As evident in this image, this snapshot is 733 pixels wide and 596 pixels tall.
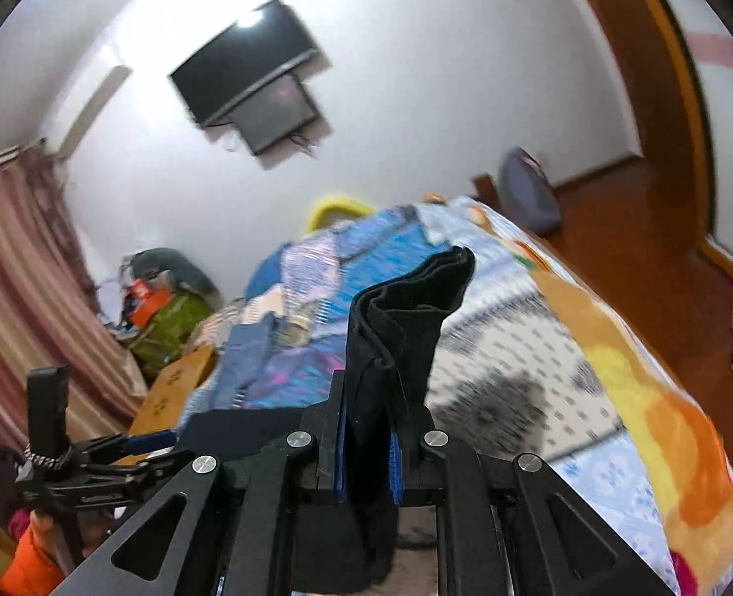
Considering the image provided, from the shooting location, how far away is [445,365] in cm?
34.0

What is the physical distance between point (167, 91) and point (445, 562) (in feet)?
6.460

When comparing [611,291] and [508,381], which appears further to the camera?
[611,291]

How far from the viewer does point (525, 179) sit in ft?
4.116

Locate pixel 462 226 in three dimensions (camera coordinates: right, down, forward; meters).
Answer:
(0.192, -0.143, 0.577)

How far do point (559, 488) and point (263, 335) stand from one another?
0.674 m

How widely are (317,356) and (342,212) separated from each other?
125.0 centimetres

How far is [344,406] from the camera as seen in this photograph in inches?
3.77

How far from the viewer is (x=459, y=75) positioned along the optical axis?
3.854 feet

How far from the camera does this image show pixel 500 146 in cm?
137.3

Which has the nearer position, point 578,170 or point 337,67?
point 337,67

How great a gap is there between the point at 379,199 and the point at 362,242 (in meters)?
0.868

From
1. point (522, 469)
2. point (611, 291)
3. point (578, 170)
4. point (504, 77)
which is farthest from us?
point (578, 170)

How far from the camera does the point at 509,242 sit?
0.490m

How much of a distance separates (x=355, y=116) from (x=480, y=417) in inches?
57.49

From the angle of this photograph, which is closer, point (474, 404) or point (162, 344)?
point (474, 404)

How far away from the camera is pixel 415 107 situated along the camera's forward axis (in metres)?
1.280

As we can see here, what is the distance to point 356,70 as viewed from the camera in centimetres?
117.6

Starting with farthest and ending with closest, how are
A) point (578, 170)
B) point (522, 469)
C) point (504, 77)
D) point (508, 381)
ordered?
1. point (578, 170)
2. point (504, 77)
3. point (508, 381)
4. point (522, 469)

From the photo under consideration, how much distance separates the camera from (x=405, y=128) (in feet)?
4.405

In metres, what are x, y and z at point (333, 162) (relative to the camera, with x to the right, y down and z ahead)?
(-0.164, -0.689, 1.435)

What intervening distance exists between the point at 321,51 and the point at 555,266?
142.8 centimetres

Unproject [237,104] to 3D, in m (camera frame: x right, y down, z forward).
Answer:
(-0.633, -0.959, 1.182)
